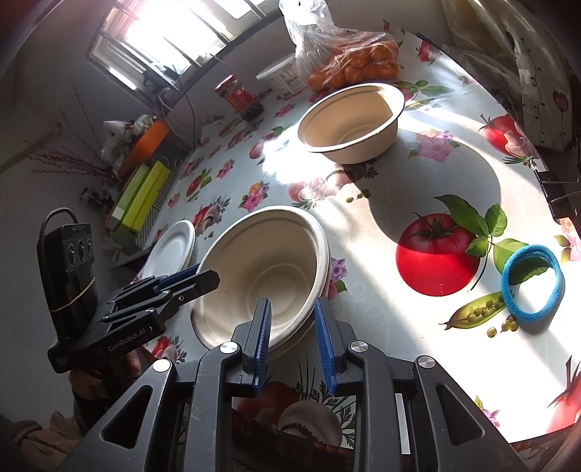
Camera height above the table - 16.4 centimetres
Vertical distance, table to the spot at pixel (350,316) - 0.0 centimetres
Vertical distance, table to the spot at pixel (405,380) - 8.0 centimetres
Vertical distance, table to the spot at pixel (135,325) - 11.9 centimetres
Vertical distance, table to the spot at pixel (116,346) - 12.7 centimetres
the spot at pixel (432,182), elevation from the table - 0.0 centimetres
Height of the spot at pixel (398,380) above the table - 8.1 centimetres
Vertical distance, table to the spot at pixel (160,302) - 10.0 centimetres
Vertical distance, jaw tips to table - 5.7 centimetres
